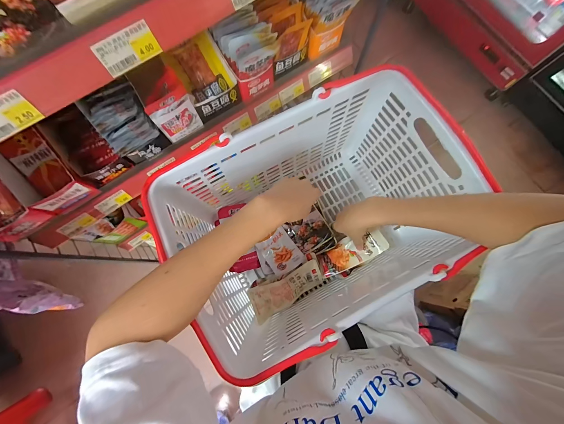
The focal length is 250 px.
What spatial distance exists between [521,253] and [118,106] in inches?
22.89

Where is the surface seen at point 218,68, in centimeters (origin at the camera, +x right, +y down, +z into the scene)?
(-11.8, -26.7, 46.3)

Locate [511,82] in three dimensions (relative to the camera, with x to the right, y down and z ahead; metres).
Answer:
(0.982, -0.555, 1.062)

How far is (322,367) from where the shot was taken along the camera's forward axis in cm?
34.4

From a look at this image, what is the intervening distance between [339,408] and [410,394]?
0.081 meters

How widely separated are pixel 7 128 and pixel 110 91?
173 millimetres

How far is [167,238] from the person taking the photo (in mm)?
336

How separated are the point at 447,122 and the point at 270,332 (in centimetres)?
43.0

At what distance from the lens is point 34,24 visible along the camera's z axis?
222 millimetres

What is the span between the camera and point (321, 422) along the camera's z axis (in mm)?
266

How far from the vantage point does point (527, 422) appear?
18.3 centimetres

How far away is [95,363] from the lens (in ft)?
0.769

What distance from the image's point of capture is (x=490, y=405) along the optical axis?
0.683ft

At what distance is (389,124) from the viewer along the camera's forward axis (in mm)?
445

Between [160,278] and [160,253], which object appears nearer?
[160,278]

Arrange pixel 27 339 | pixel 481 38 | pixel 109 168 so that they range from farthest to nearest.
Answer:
pixel 481 38
pixel 27 339
pixel 109 168

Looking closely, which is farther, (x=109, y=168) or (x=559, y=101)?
(x=559, y=101)

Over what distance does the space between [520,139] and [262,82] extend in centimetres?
129.2

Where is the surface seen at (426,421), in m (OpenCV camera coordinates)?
(0.125, 0.181, 0.215)

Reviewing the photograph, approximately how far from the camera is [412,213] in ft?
1.171

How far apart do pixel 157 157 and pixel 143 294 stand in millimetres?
305

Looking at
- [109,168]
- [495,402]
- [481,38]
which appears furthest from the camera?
[481,38]
